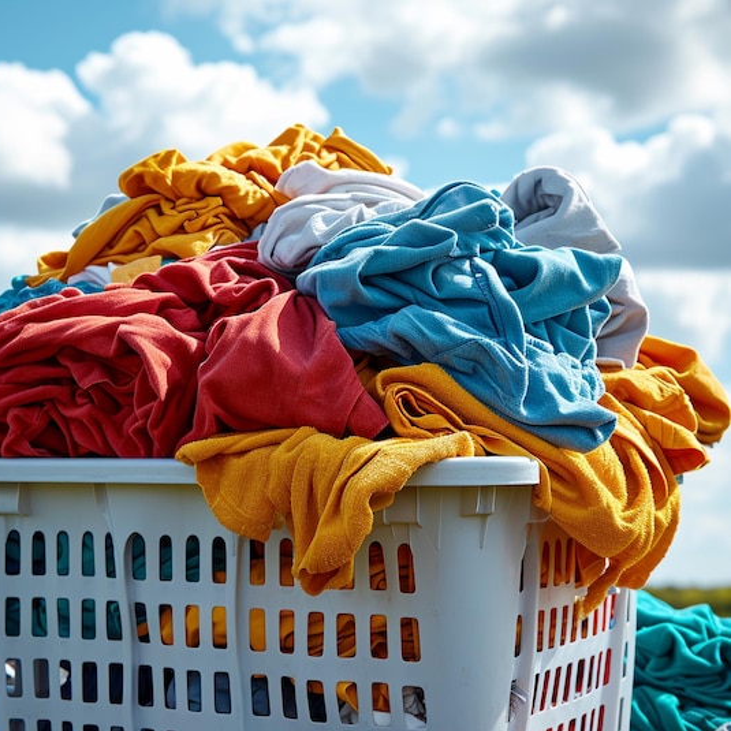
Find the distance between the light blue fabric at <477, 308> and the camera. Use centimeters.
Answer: 167.7 cm
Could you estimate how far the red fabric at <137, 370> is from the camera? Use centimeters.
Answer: 173.2 cm
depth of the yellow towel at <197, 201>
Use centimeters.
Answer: 208.3 cm
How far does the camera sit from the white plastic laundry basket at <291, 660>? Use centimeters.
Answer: 166.4 cm
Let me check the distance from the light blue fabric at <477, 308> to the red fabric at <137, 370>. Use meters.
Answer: 0.337 m
